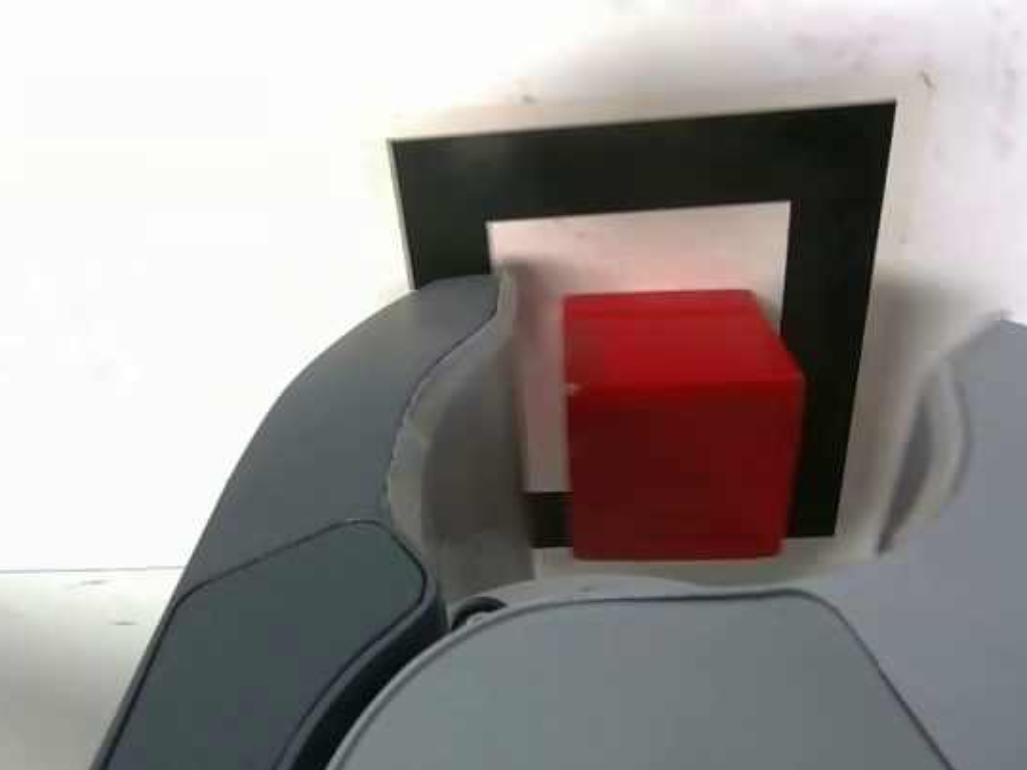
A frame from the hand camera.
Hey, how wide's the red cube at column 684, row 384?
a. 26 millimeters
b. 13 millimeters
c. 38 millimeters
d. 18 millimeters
c
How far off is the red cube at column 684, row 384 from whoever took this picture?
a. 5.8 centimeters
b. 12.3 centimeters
b
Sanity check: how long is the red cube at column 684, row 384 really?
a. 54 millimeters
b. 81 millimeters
a
